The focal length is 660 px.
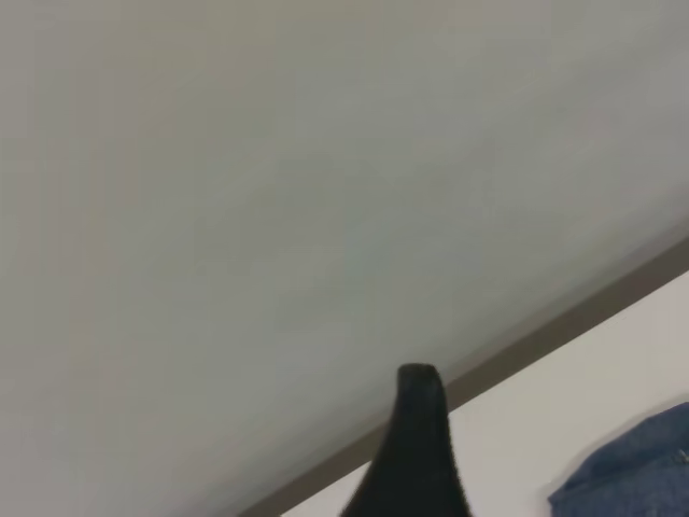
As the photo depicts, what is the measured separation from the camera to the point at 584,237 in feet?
2.143

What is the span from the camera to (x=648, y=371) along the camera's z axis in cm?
61.4

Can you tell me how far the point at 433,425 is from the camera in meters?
0.101

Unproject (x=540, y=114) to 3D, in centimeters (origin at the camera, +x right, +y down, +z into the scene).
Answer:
(14.9, -12.0, 52.3)

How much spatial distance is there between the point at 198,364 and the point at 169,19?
30.7 cm

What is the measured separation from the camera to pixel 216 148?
0.436 m

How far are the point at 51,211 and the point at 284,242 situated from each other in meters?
0.167

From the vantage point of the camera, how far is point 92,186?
0.424 m

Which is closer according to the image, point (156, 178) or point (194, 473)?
point (156, 178)

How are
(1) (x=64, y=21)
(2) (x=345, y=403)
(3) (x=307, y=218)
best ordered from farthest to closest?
(2) (x=345, y=403)
(3) (x=307, y=218)
(1) (x=64, y=21)

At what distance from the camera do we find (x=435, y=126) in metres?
0.491

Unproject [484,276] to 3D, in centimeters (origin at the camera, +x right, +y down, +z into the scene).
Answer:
(12.9, 0.9, 63.9)

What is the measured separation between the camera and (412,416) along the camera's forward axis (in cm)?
10.4

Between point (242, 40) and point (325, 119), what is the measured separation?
8.1cm

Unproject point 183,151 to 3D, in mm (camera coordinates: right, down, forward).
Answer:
(-109, -75, 429)

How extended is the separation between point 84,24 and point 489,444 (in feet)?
1.601

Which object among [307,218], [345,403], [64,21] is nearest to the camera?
[64,21]

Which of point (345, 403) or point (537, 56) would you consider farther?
point (345, 403)

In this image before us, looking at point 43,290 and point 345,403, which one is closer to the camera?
point 43,290

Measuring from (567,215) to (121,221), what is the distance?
1.312 ft

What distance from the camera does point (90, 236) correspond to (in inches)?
17.71

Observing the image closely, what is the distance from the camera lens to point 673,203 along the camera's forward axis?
26.21 inches

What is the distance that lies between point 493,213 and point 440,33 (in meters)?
0.191
